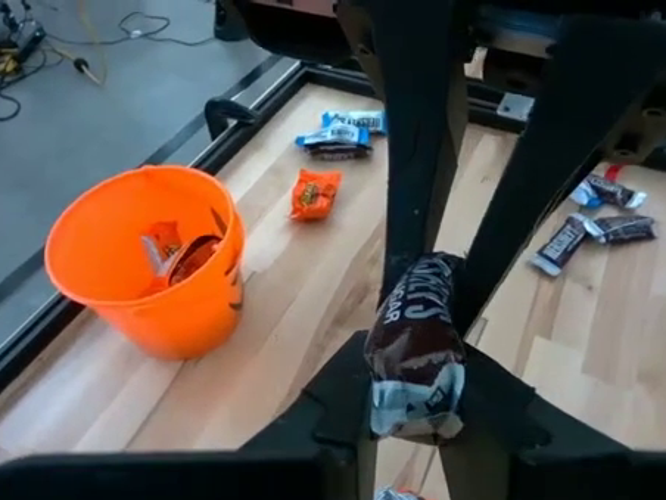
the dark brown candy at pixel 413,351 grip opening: 2 cm
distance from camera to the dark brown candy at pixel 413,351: 9 cm
